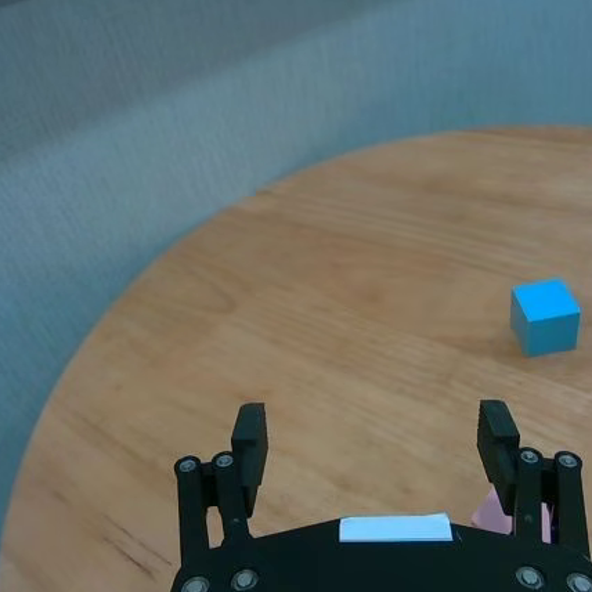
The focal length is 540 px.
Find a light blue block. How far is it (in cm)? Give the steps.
Pixel: (545, 311)
Opposite edges: (539, 282), (551, 352)
Span in pixels = sqrt((551 - 539)**2 + (352 - 282)**2) = 71 px
Physical span ~ 4.1 cm
Depth = focal length * physical span / span in pixels = 540 * 4.1 / 71 = 31.2 cm
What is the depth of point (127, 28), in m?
0.40
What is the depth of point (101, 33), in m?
0.39
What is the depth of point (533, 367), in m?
0.31
